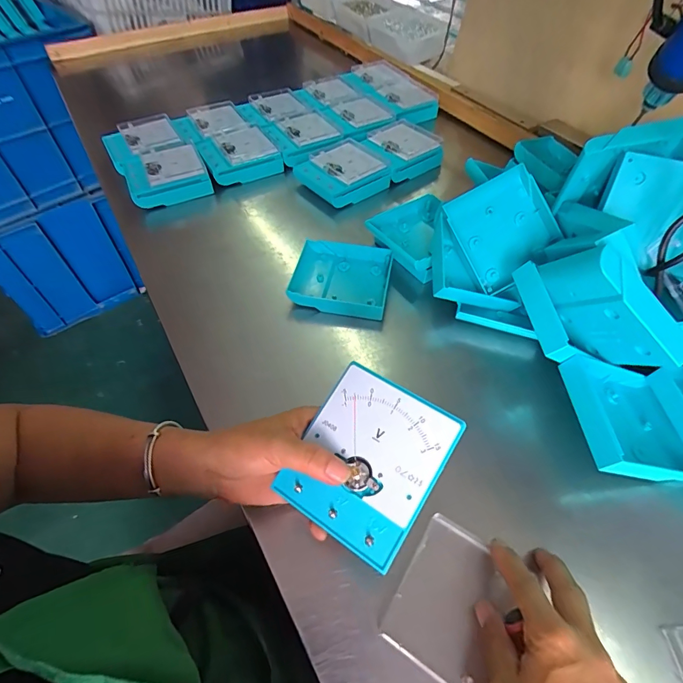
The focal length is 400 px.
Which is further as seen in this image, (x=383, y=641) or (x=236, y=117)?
(x=236, y=117)

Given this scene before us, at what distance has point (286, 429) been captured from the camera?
300mm

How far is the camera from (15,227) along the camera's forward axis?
1.160m

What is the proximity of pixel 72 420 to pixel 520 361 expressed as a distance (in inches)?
17.47

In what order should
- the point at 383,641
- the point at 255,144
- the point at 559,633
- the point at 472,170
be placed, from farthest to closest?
the point at 255,144 > the point at 472,170 > the point at 383,641 > the point at 559,633

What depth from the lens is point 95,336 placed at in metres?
1.425

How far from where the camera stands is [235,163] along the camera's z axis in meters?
0.612

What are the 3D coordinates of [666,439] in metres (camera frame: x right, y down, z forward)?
(0.304, 0.092, 0.374)

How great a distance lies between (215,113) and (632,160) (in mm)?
637

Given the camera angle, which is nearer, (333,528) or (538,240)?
(333,528)

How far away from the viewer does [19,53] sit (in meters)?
0.964

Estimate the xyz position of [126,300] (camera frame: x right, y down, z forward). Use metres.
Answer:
(-0.787, -0.150, 1.464)

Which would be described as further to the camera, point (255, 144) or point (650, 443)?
point (255, 144)

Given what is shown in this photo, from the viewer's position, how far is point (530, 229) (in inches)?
18.05

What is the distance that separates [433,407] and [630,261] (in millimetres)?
203

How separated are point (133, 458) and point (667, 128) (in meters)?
0.553

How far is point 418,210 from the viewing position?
0.550 meters

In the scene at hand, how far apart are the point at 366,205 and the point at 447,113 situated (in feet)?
1.089

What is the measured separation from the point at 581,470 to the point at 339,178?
1.590ft

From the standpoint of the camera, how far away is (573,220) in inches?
16.30

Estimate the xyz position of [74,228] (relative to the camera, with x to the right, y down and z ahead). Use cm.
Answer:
(-89.9, -38.1, 134.3)

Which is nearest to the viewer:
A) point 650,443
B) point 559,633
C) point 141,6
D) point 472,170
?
point 559,633

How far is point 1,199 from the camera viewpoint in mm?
1109
